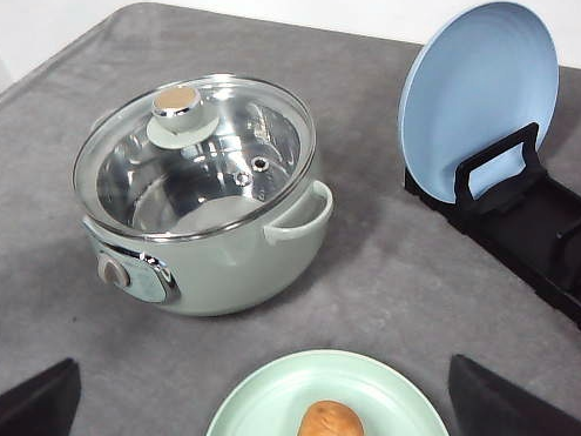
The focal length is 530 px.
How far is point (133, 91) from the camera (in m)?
0.861
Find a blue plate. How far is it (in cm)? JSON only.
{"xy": [482, 80], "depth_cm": 55.3}
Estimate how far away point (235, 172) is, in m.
0.620
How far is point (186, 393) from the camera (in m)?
0.501
